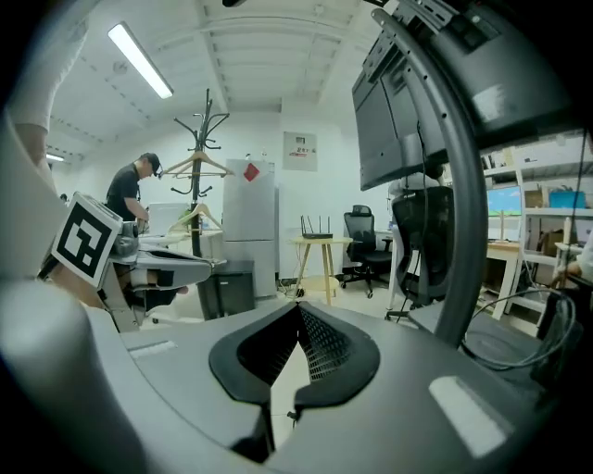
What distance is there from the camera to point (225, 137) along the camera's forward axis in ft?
5.581

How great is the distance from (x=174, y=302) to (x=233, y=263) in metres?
0.803

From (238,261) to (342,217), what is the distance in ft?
4.785

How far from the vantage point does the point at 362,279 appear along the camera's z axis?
1.738m

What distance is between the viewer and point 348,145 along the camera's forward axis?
1.938m

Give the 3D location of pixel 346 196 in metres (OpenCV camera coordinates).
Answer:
(0.699, -0.569, 1.939)

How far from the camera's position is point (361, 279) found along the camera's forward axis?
5.700 feet

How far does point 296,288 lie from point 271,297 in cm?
34.2

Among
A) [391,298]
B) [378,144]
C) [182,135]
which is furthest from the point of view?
[182,135]

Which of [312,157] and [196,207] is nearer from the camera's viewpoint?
[196,207]

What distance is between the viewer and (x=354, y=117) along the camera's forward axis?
6.488 feet

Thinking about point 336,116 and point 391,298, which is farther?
point 336,116

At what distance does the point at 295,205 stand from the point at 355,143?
1.527m

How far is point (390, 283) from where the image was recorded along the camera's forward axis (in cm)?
116.4

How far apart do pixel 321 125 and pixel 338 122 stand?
321mm

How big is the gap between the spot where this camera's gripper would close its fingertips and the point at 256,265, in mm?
1371

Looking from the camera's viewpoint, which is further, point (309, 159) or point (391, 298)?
point (309, 159)

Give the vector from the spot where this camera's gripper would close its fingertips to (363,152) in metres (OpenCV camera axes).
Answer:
(0.311, -0.441, 0.451)

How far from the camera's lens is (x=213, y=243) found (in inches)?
52.45

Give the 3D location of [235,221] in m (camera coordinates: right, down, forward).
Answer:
(-0.609, -0.136, 1.292)

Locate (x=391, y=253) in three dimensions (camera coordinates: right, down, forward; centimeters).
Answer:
(125.9, 23.8, 167.5)

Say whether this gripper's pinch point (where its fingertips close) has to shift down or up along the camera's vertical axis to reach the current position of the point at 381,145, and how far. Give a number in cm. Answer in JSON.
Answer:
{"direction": "up", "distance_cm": 39.0}

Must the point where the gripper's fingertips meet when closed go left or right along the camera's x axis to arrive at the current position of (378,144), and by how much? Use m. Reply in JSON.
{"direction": "right", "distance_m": 0.319}

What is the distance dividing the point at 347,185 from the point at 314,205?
2.070 feet

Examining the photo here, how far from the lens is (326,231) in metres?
1.886

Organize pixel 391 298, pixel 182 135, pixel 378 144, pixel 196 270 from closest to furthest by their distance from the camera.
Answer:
pixel 196 270, pixel 378 144, pixel 391 298, pixel 182 135

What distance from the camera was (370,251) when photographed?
5.901ft
